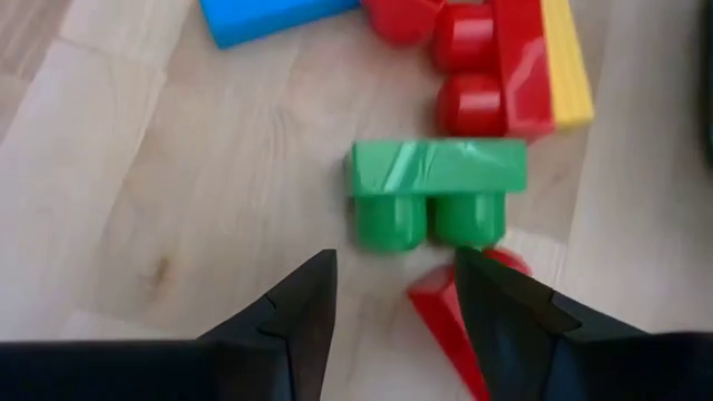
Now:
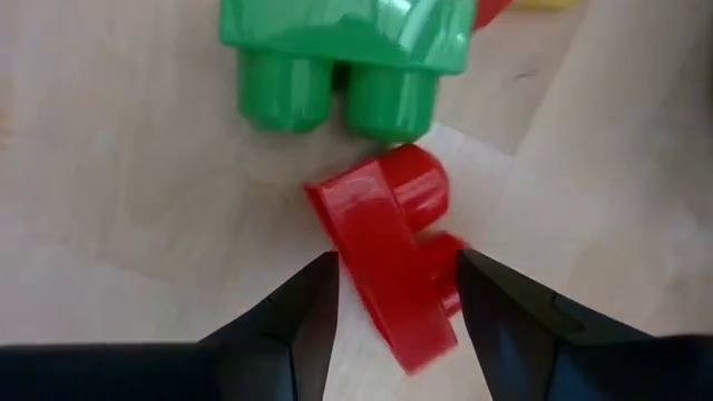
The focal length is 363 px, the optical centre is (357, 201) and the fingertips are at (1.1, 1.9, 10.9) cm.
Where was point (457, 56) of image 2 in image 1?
[519, 178]
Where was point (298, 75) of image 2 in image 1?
[401, 210]
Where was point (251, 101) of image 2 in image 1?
[368, 234]
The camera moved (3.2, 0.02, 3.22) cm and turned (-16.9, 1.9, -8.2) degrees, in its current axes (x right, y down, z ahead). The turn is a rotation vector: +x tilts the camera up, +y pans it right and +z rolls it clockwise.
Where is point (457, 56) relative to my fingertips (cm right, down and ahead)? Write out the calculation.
Match in image 1: (519, 178)
Lens distortion: small
Without the rotation = (519, 178) rotated by (16.9, -1.9, 8.2) degrees = (523, 91)
Shift in x = 523 − 457 = 66 px
Pixels from centre = 523 − 357 = 166 px
Depth = (focal length × move right − pixels from centre × move ahead) ÷ shift = (363 × 3.2 − 166 × 3.22) ÷ 66 = (1161.6 − 534.52) ÷ 66 = 627.08 ÷ 66 = 9.5 cm
Right of the camera = (x − centre x) × depth ÷ focal length = (457 − 357) × 9.5 ÷ 363 = 2.6 cm
Down from the camera = (y − centre y) × depth ÷ focal length = (56 − 201) × 9.5 ÷ 363 = -3.8 cm
From the fingertips = (right, down, depth) − fingertips = (2.6, -3.8, 9.5) − (1.1, 1.9, 10.9) = (1.5, -5.7, -1.4) cm
Between the fingers? no
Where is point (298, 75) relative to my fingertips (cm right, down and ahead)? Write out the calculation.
Match in image 1: (401, 210)
Lens distortion: small
Without the rotation = (401, 210) rotated by (16.9, -1.9, 8.2) degrees = (396, 107)
Shift in x = 396 − 298 = 98 px
Pixels from centre = 396 − 357 = 39 px
Depth = (focal length × move right − pixels from centre × move ahead) ÷ shift = (363 × 3.2 − 39 × 3.22) ÷ 98 = (1161.6 − 125.58) ÷ 98 = 1036.02 ÷ 98 = 10.6 cm
Right of the camera = (x − centre x) × depth ÷ focal length = (298 − 357) × 10.6 ÷ 363 = -1.7 cm
Down from the camera = (y − centre y) × depth ÷ focal length = (75 − 201) × 10.6 ÷ 363 = -3.7 cm
From the fingertips = (right, down, depth) − fingertips = (-1.7, -3.7, 10.6) − (1.1, 1.9, 10.9) = (-2.8, -5.6, -0.3) cm
Between the fingers? no
